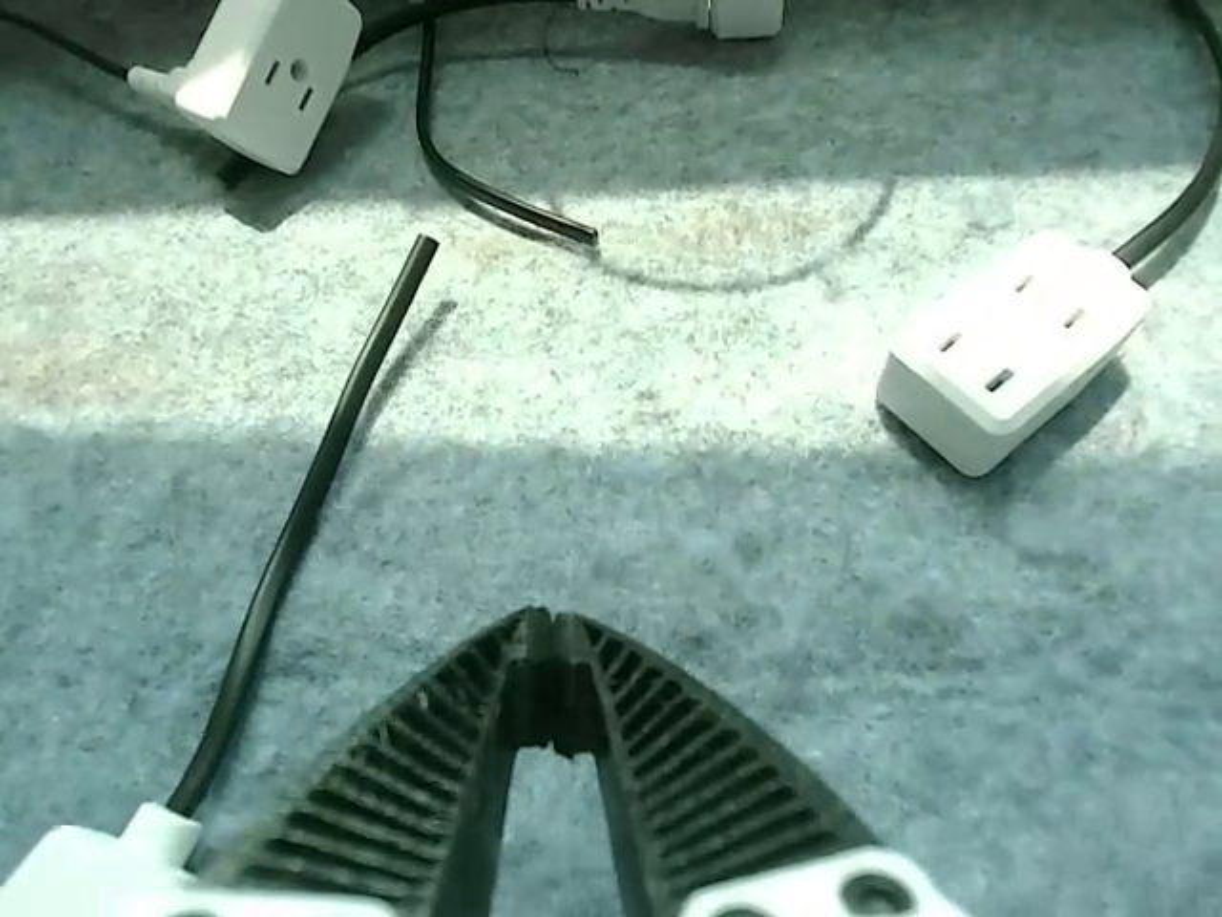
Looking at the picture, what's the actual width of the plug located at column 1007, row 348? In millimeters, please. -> 31 mm
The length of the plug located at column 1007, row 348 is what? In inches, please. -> 2.2 in
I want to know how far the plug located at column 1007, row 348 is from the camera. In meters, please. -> 0.167 m
